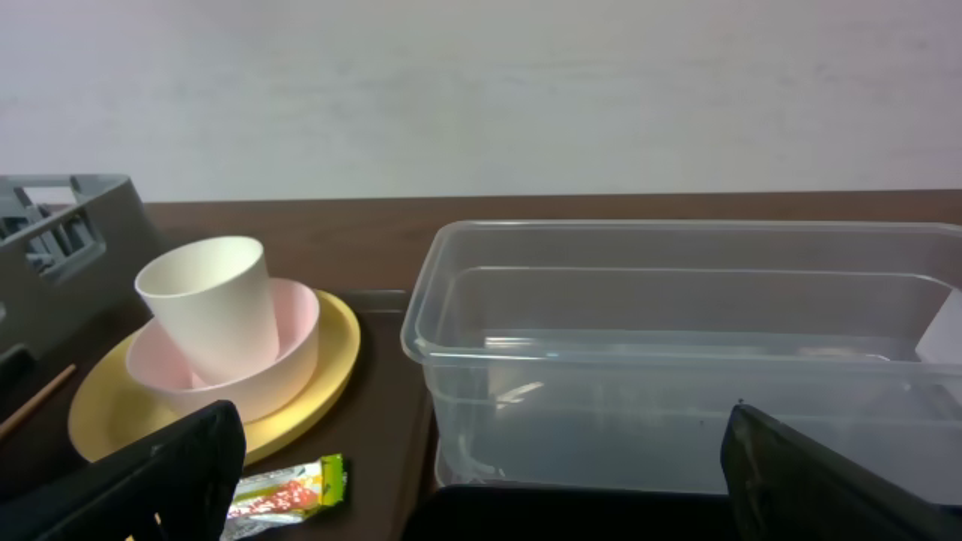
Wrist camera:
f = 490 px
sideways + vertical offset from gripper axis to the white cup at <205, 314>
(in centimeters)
16.5 centimeters to the left; 7.6 centimeters down
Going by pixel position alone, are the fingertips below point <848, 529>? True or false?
false
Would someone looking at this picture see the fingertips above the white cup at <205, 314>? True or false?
false
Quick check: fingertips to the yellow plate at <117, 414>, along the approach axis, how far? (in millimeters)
173 millimeters
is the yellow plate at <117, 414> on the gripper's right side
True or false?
false
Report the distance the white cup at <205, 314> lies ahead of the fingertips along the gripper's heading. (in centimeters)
18.1 centimeters
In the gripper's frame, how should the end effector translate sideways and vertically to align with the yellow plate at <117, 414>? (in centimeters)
23.5 centimeters to the left; 14.6 centimeters down
